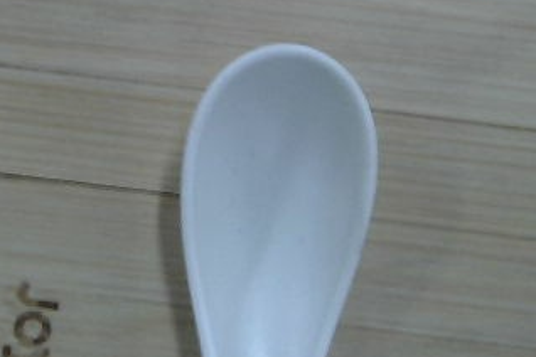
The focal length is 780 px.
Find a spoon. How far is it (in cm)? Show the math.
Pixel: (280, 152)
Opposite edges: (185, 264), (355, 271)
Span in pixels = sqrt((355 - 185)^2 + (271 - 264)^2) = 170 px
True span ≈ 3.3 cm
Distance = focal length * true span / span in pixels = 780 * 3.3 / 170 = 15.1 cm
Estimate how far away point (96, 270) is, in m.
0.161
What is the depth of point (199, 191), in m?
0.151
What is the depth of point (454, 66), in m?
0.164
